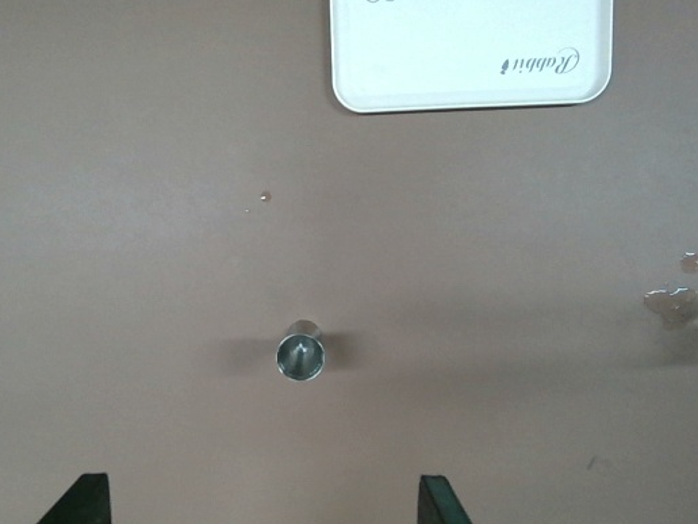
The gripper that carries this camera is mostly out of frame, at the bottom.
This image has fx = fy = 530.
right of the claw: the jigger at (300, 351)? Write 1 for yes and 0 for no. 1
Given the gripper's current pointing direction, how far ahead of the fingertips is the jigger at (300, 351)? 0.354 m
